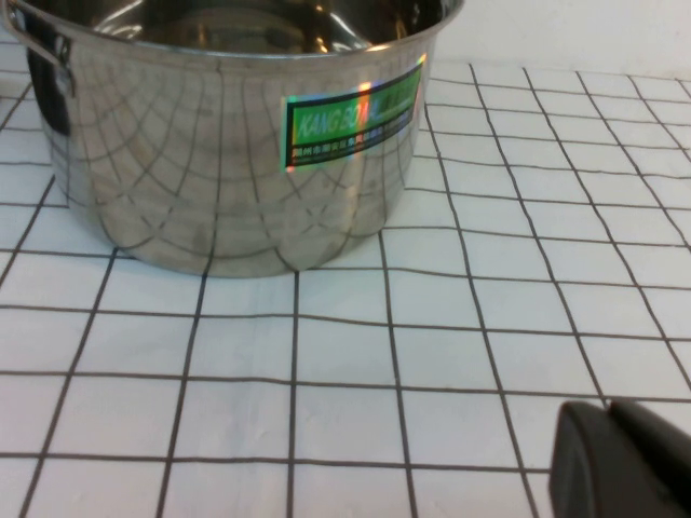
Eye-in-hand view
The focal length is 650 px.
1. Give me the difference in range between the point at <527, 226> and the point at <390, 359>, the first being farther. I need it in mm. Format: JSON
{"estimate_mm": 95}
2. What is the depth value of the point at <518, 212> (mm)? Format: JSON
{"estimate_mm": 421}
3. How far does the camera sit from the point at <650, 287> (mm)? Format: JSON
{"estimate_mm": 377}
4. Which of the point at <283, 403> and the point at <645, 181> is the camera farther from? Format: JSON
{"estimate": "point at <645, 181>"}
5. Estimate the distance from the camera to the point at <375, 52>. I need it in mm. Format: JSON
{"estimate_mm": 276}
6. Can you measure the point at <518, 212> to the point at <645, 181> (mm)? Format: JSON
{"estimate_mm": 114}
